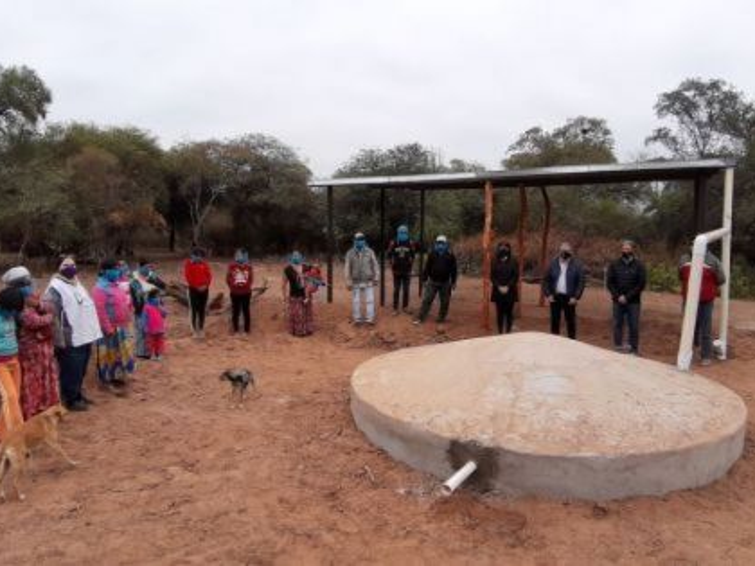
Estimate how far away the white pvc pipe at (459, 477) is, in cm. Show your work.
Opposite edges: (442, 493), (477, 462)
True span ≈ 28.7 cm
Span in pixels = sqrt((477 - 442)^2 + (493 - 462)^2) = 47 px
Focal length ≈ 710 px
Depth = focal length * true span / span in pixels = 710 * 28.7 / 47 = 433.6 cm
